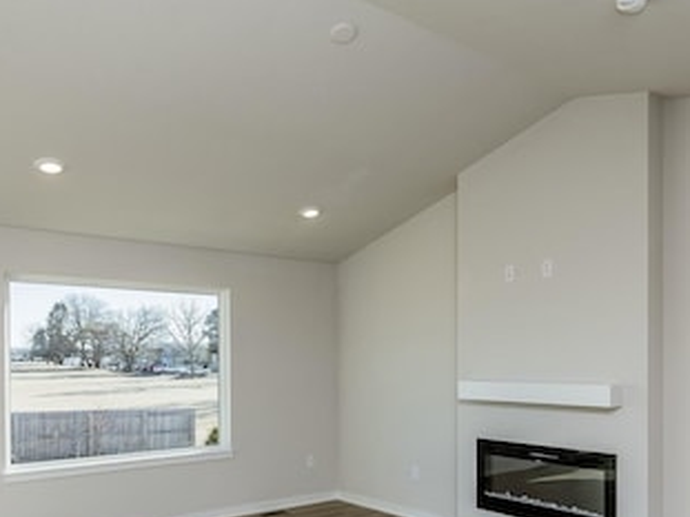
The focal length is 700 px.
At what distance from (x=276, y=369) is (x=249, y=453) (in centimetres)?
79

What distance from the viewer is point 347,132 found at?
4434 mm

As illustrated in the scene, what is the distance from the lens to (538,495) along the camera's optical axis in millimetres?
4334

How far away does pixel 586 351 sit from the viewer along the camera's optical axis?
4.27 meters

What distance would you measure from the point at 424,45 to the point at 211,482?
400cm

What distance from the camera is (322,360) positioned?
6679 millimetres

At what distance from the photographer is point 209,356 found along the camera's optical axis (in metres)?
6.20

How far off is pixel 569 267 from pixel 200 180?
8.19 feet

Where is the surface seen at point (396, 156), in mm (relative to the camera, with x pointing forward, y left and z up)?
(4870, -359, 683)

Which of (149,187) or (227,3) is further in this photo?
(149,187)

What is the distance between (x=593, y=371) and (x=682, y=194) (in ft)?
3.90

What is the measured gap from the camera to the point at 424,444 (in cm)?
570

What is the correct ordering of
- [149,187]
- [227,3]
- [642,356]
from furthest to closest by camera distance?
[149,187] > [642,356] > [227,3]

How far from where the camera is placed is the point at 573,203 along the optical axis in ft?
14.7

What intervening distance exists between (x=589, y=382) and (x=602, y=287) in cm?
60

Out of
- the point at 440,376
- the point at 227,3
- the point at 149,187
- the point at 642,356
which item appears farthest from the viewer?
the point at 440,376

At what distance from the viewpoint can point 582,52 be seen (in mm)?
3593

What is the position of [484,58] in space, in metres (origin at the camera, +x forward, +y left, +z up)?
(3.87, -0.76, 1.06)

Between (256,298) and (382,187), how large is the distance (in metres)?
1.72

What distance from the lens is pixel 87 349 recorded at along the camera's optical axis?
220 inches

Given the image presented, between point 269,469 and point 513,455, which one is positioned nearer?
point 513,455

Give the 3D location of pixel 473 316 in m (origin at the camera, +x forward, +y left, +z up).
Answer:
(5.03, -0.95, -0.43)

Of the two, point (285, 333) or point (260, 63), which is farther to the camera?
point (285, 333)
